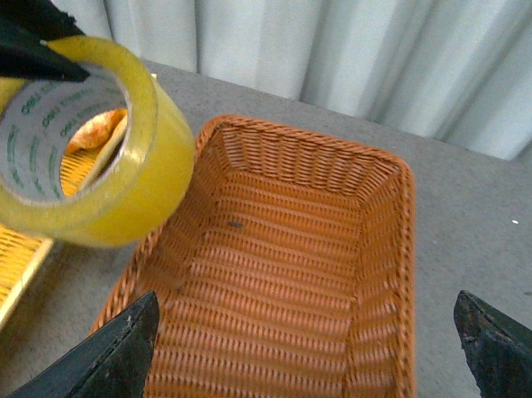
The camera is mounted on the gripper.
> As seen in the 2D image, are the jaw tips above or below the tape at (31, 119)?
below
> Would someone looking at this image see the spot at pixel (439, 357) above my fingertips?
no
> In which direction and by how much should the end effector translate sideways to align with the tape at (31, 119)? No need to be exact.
6 inches to the left
